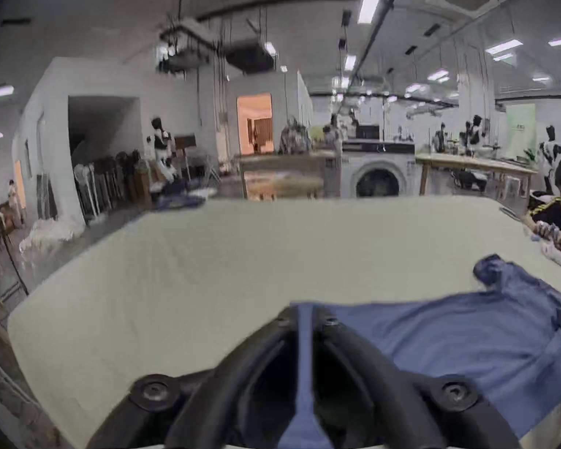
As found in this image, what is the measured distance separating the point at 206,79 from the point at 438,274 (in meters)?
6.908

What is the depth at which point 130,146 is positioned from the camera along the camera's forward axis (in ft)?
13.293

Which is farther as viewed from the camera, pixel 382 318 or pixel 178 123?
pixel 178 123

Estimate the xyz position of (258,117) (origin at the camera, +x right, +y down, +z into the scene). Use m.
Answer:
(-0.755, -3.367, 6.044)

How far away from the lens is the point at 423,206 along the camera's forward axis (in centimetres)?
81.6

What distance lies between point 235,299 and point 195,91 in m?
6.813

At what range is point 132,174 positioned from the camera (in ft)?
11.905

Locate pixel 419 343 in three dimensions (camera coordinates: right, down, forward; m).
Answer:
(0.225, 0.203, 0.258)

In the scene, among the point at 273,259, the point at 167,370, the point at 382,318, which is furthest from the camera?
the point at 273,259

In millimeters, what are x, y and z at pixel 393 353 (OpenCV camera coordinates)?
(171, 207, 256)

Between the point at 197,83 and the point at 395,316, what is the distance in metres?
7.059

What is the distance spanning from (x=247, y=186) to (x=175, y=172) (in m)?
2.327

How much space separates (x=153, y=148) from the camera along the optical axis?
3129 mm

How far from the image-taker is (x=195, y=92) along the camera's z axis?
5.189 m

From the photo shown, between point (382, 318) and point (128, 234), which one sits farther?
point (128, 234)

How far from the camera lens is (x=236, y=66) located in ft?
15.199

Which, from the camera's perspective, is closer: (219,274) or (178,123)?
(219,274)

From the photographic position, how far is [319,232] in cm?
67.6

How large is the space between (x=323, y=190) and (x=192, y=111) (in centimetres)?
570.3

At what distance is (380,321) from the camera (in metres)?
0.317

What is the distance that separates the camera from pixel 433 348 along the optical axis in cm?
23.8

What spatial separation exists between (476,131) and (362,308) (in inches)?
183.32

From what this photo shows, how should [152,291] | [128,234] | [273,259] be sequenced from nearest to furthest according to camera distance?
1. [152,291]
2. [273,259]
3. [128,234]
